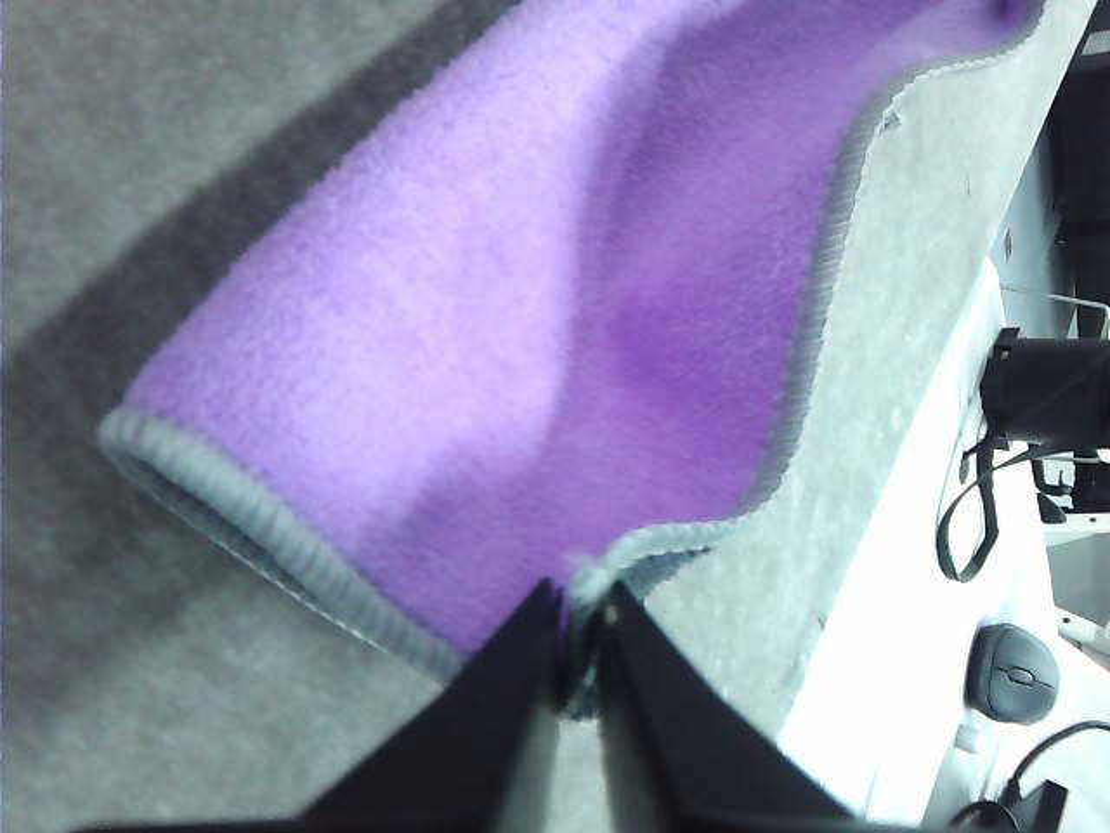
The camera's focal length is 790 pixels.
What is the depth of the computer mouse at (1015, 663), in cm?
46.2
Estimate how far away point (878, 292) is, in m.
0.331
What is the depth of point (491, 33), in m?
0.155
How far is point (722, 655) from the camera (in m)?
0.260
